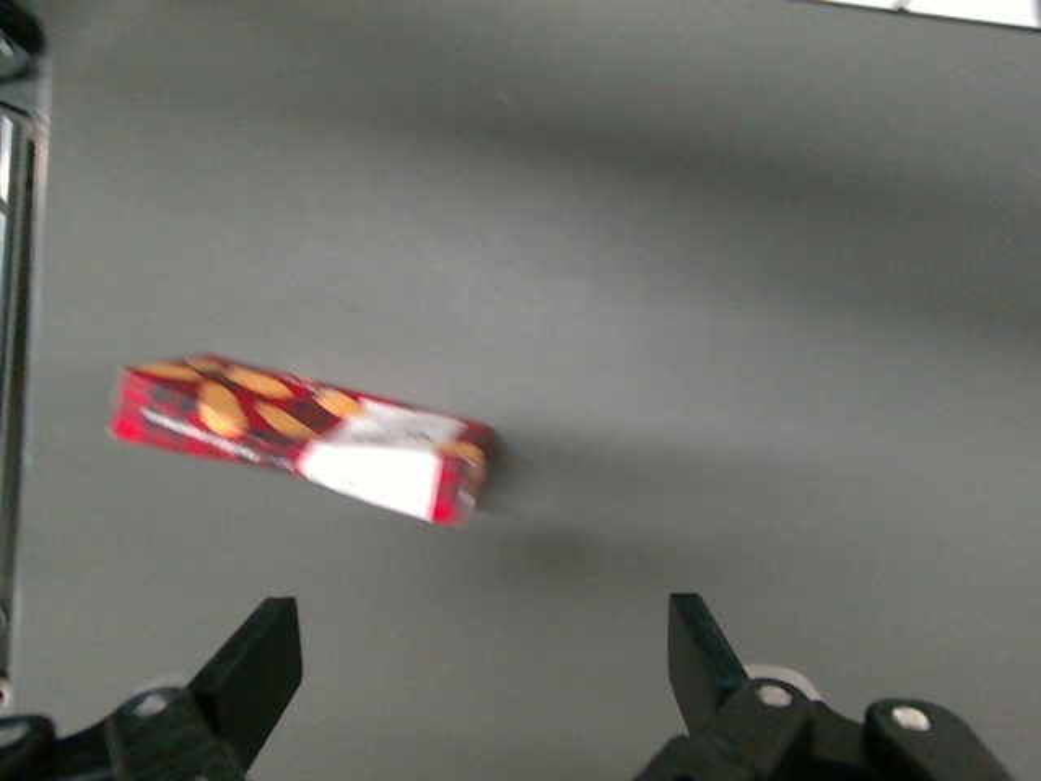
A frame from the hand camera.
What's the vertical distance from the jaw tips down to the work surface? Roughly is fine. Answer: The tool tip's height over the work surface is 30 cm.
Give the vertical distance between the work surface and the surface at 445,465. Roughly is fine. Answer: Relative to the work surface, the height of the surface at 445,465 is 10 cm.
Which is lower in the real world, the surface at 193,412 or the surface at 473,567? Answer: The one that's lower is the surface at 473,567.
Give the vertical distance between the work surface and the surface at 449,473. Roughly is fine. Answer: The surface at 449,473 is 10 cm above the work surface.
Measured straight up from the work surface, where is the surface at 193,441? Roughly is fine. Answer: Relative to the work surface, the height of the surface at 193,441 is 11 cm.
